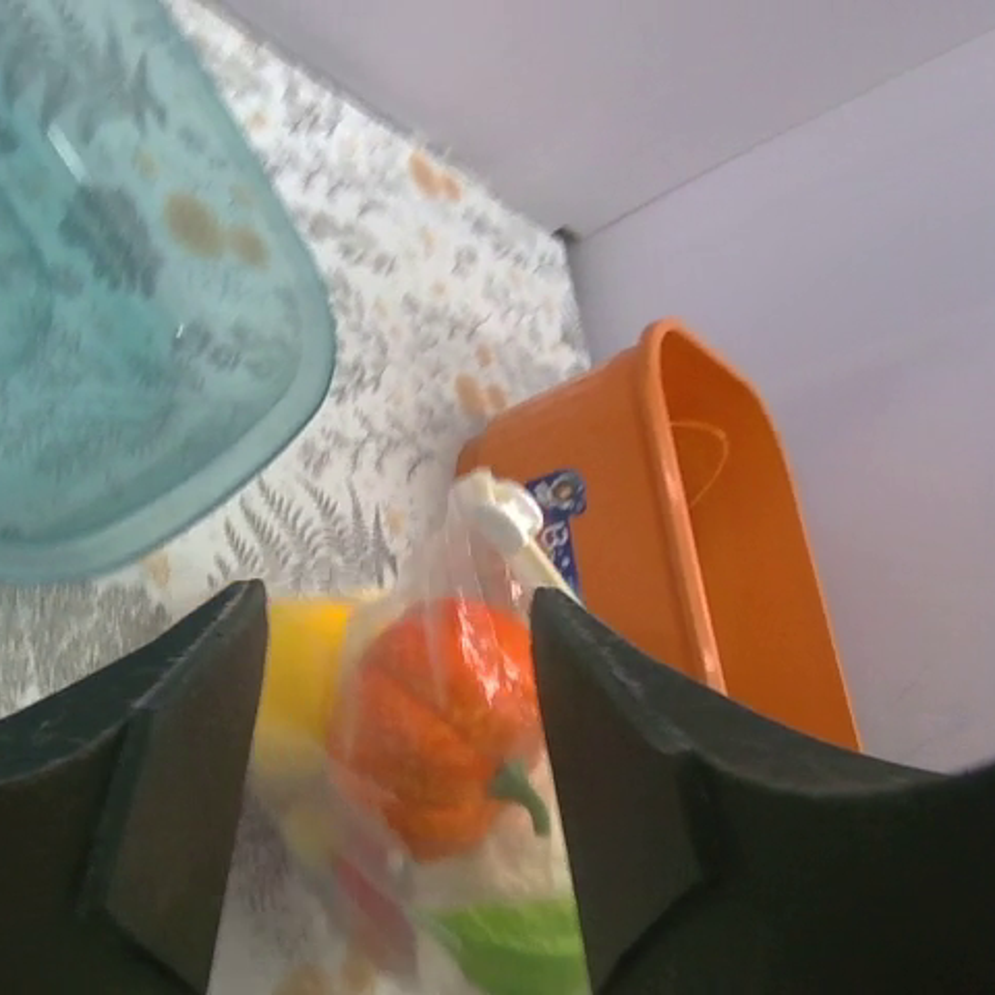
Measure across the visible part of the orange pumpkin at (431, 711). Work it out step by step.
Physical span ≈ 7.2 cm
Opposite edges: (418, 606), (449, 855)
Span in pixels = √((449 − 418)² + (855 − 606)²) = 251 px
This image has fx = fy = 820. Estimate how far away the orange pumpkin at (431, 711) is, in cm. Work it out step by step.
Depth = focal length × physical span ÷ span in pixels = 820 × 7.2 ÷ 251 = 23.5 cm
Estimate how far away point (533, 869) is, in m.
0.23
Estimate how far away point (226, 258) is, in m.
0.48
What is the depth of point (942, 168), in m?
0.71
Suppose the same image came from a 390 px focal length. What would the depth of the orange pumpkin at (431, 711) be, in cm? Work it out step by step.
Depth = focal length × physical span ÷ span in pixels = 390 × 7.2 ÷ 251 = 11.2 cm
